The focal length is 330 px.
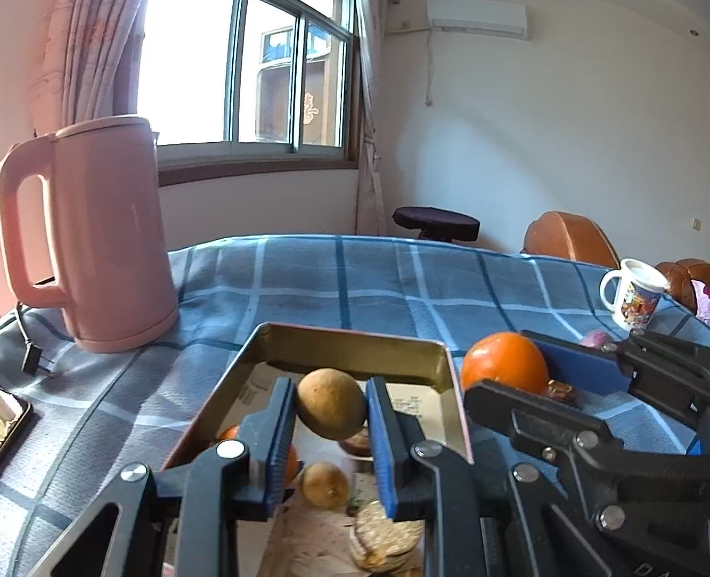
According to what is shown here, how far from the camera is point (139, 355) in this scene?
0.841 ft

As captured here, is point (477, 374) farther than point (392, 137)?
No

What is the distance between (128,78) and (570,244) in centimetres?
178.2

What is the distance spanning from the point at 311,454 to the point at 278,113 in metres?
1.817

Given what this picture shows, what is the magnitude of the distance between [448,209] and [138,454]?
2599 millimetres

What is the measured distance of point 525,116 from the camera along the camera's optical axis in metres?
1.968

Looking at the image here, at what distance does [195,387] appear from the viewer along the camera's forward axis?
231 mm

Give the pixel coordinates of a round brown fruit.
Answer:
[332, 403]

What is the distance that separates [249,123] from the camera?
1416mm

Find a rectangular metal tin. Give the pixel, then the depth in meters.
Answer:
(350,348), 0.254 meters

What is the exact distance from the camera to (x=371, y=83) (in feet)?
6.616

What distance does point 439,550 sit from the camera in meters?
0.045

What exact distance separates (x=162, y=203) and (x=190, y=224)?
0.164 m

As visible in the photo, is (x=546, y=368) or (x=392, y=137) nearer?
(x=546, y=368)

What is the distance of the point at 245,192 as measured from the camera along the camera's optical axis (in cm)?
137.1

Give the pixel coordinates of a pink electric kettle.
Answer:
[95,234]

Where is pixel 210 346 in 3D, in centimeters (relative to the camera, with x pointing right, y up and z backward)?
(-13.5, -5.4, -28.1)

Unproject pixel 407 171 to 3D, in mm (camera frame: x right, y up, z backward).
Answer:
(437, 952, -2509)

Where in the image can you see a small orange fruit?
[290,465]

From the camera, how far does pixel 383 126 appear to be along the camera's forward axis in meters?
2.447

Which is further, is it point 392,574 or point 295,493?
point 295,493

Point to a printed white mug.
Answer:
(633, 298)
